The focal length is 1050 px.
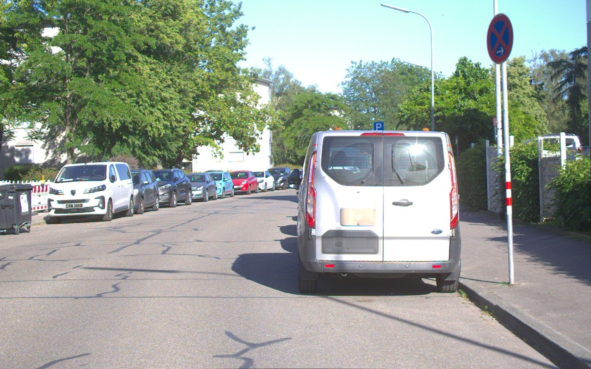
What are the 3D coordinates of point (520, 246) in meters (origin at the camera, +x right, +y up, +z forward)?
(3.84, -1.10, 17.79)

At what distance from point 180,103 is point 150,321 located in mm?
62882

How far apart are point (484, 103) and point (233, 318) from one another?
136 feet

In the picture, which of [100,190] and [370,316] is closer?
[370,316]

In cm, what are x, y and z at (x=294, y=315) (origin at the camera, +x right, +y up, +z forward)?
(1, -141, 1114)

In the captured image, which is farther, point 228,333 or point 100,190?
point 100,190

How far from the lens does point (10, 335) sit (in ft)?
32.1

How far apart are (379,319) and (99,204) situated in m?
22.6

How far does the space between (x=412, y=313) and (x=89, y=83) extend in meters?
43.3

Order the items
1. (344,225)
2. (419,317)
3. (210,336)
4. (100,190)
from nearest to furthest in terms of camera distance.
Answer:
(210,336), (419,317), (344,225), (100,190)

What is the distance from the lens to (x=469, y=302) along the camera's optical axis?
12.1 m

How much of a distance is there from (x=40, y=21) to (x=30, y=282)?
46550mm

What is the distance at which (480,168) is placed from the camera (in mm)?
30436

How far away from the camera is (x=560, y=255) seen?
16156 mm

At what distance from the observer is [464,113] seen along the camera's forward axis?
50.1 metres

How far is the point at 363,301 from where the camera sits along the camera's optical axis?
1213 cm

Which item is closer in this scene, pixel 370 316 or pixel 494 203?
pixel 370 316

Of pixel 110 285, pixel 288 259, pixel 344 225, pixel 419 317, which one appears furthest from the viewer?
pixel 288 259

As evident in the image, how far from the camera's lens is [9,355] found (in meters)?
8.72

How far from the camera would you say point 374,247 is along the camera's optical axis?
39.9ft

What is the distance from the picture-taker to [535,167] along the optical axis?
23.0m

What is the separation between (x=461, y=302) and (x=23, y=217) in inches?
683

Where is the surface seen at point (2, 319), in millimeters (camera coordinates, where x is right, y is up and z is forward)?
(-2979, -1413, 10780)
